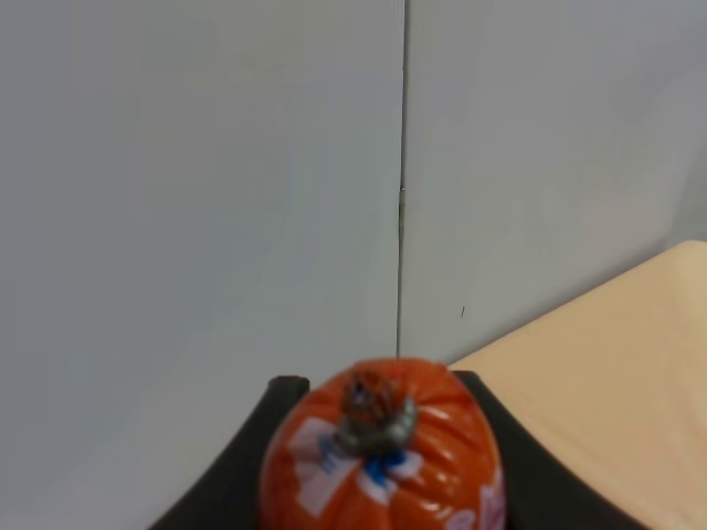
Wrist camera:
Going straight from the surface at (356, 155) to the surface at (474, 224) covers 0.159 m.
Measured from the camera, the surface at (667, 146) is 0.699 m away.
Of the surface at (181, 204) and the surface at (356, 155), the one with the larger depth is the surface at (356, 155).
